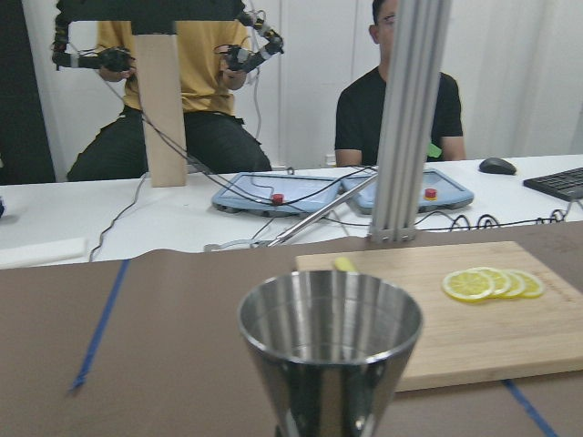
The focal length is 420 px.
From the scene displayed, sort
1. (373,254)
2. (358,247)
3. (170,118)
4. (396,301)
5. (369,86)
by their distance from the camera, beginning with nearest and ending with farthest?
1. (396,301)
2. (373,254)
3. (358,247)
4. (170,118)
5. (369,86)

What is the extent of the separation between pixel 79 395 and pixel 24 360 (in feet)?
0.291

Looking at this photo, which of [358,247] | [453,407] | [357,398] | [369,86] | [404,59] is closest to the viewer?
[357,398]

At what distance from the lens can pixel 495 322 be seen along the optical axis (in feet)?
1.491

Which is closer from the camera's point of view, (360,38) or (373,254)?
(373,254)

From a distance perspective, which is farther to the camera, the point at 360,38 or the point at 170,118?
the point at 360,38

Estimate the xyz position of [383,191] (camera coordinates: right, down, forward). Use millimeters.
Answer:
(133, -42, 615)

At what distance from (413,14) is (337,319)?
49.6 cm

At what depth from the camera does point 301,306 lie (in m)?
0.138

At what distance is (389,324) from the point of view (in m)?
0.128

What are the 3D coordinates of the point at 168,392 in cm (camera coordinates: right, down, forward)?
(-11.3, 15.9, 39.0)

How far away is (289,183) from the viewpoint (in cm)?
112.4

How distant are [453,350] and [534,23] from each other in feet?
8.231

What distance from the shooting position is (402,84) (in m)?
0.553

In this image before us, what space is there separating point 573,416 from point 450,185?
814 mm

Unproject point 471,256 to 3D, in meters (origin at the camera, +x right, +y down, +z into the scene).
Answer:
(0.248, 0.049, 0.587)

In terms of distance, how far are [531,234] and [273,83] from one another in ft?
6.387

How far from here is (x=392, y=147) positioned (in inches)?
23.11

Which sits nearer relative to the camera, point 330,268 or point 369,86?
point 330,268

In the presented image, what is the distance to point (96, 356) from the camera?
43.2 cm

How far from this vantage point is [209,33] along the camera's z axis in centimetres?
147.4

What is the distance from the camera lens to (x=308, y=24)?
231.3cm

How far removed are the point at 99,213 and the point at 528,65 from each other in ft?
7.836
